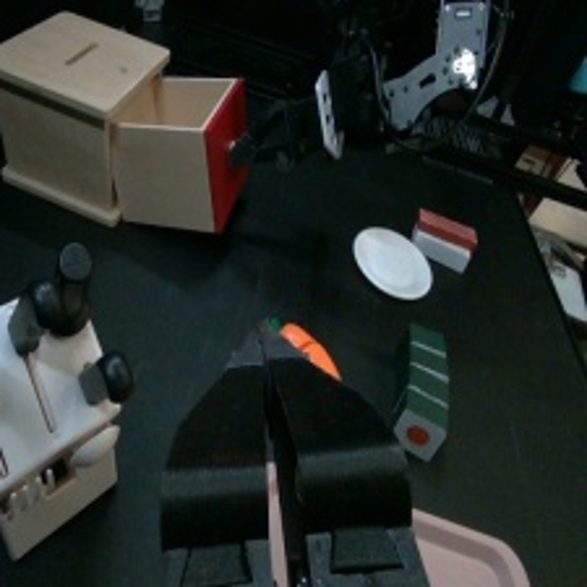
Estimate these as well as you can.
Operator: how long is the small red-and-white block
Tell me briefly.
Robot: End to end, the small red-and-white block spans about 69 millimeters.
